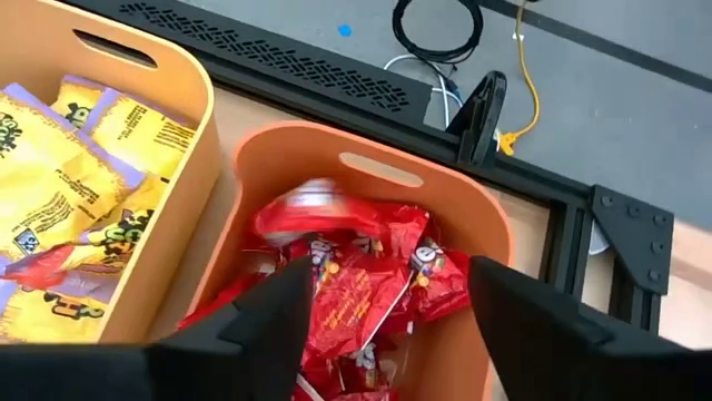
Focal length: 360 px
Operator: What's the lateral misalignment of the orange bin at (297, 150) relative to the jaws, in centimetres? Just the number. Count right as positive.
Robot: -4.4
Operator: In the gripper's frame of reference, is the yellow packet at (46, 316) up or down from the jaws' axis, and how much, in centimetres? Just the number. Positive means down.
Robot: +6.1
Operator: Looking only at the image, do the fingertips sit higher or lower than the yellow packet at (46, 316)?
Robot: higher
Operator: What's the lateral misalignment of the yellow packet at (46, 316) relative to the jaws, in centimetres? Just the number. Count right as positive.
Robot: -16.7
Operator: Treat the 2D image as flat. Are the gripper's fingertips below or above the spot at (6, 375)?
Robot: above
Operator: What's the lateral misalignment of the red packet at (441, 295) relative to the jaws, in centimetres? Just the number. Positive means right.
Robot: +3.1
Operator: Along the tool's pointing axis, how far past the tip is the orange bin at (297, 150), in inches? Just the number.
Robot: 3.7
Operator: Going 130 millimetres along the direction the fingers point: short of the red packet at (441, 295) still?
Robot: no
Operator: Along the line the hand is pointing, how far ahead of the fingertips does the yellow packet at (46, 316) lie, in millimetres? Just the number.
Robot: 51
